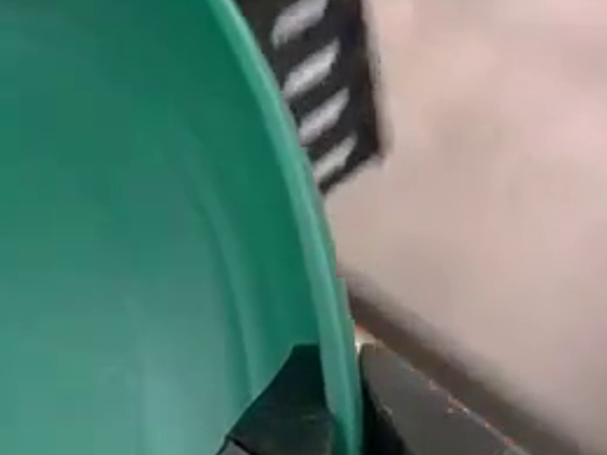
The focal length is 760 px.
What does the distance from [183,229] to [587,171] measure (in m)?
1.289

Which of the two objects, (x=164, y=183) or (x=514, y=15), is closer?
(x=164, y=183)

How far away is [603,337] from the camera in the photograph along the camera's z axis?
1.084 metres

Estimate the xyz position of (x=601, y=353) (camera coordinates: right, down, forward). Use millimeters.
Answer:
(408, 175, 1065)

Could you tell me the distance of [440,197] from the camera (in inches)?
52.95

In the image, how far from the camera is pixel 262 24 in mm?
499

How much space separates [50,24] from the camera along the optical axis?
145 mm

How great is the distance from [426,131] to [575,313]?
0.496 m

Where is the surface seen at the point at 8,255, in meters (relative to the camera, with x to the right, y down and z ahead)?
(-0.063, 0.006, 0.156)

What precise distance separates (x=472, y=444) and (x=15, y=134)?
118mm

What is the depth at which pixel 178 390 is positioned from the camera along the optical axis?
0.133m

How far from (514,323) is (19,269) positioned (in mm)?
1050

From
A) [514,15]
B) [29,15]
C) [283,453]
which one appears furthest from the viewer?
[514,15]

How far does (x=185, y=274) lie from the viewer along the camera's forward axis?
13.2 centimetres

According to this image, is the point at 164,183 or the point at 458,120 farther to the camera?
the point at 458,120

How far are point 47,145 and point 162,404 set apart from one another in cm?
5.7

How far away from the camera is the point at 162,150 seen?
0.439 ft

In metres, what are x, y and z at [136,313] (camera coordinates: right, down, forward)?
(-0.031, 0.016, 0.140)

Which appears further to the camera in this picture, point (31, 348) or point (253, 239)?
point (31, 348)

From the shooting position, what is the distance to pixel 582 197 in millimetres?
1280

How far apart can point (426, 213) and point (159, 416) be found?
3.978ft

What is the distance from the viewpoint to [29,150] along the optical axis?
153 mm

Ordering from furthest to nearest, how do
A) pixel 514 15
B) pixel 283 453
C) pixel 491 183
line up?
1. pixel 514 15
2. pixel 491 183
3. pixel 283 453
